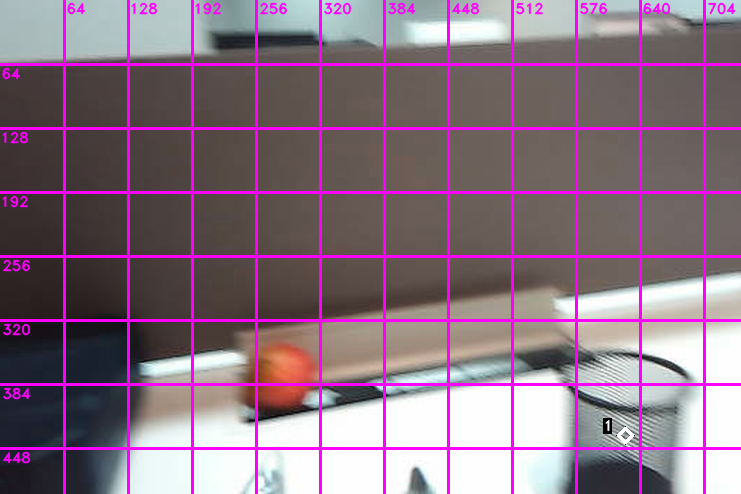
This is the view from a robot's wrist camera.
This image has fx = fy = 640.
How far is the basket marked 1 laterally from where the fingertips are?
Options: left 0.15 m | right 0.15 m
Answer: right 0.15 m
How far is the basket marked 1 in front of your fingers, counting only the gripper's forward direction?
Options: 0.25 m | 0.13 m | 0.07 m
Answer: 0.25 m
